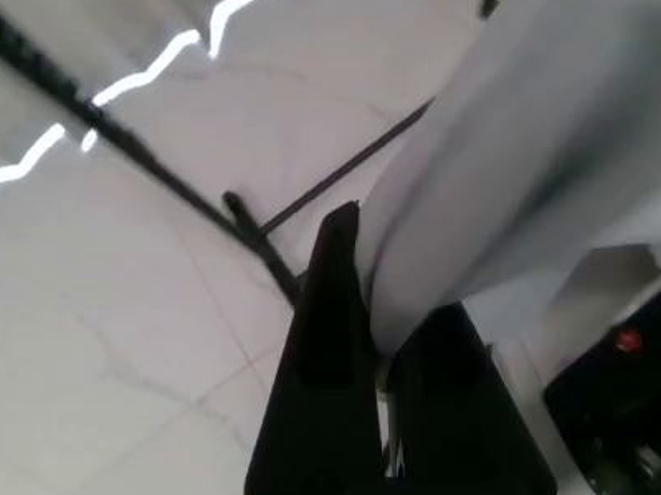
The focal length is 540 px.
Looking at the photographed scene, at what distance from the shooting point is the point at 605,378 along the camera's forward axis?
69.9 cm

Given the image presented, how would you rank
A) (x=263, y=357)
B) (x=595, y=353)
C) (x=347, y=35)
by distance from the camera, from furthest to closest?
(x=347, y=35)
(x=263, y=357)
(x=595, y=353)

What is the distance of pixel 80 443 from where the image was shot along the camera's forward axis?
1110 mm

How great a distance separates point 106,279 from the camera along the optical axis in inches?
48.28

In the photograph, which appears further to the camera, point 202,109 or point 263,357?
point 202,109

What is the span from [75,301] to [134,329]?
17.9cm

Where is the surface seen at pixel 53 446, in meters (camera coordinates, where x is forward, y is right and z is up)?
(1.121, -0.584, -0.419)

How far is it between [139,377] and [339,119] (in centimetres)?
71.0

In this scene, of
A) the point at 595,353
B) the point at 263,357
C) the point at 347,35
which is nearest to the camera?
the point at 595,353

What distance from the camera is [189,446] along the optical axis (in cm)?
105.5

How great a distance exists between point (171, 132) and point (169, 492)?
0.81 meters

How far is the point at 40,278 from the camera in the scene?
1.27 metres

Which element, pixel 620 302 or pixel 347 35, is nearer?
pixel 620 302

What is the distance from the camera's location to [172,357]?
1.12 meters

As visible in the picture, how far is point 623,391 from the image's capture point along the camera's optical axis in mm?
692

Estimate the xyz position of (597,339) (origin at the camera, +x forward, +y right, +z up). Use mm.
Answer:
(726, 355, -122)

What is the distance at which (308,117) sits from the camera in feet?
4.05

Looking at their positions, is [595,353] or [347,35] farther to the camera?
[347,35]

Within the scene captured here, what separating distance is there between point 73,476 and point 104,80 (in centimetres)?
94.0

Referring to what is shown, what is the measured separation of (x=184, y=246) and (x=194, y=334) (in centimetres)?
20.4

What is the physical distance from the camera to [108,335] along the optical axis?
1.18 meters

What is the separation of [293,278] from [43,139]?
0.80 metres

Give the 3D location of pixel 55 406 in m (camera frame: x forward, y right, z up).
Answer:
(1.150, -0.596, -0.345)
